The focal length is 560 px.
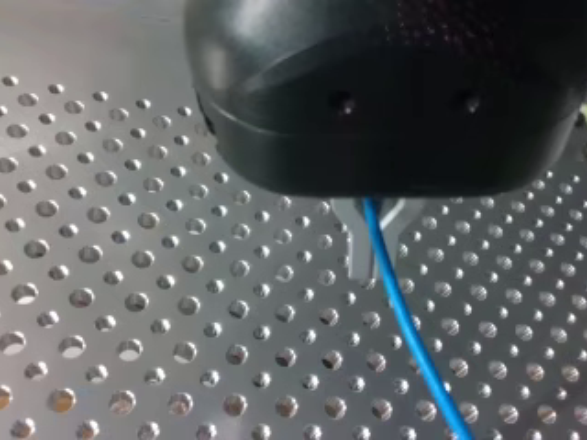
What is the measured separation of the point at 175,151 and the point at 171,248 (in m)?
0.06

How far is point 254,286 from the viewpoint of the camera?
9.56 inches

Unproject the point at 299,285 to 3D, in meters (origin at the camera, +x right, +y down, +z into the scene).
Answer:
(0.003, 0.029, 0.248)

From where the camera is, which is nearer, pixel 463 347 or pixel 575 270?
pixel 463 347

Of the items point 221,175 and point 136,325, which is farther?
point 221,175

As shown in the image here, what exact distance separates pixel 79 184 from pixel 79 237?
0.03 metres

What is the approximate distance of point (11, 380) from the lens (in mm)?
199

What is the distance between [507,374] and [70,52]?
0.873ft

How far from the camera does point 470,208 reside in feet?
1.00

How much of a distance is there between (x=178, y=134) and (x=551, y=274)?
0.21m

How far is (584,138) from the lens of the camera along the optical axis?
0.37m

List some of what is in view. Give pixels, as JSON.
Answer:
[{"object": "blue cable", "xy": [413, 338]}]

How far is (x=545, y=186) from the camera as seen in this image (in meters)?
0.33

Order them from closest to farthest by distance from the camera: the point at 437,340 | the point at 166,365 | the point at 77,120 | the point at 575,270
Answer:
the point at 166,365 → the point at 437,340 → the point at 77,120 → the point at 575,270

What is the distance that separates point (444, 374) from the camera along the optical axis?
24.0 cm

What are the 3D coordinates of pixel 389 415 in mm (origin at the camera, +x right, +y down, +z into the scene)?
(39, 80, 224)

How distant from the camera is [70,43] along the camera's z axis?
0.30 meters

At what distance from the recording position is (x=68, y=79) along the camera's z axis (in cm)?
28.4
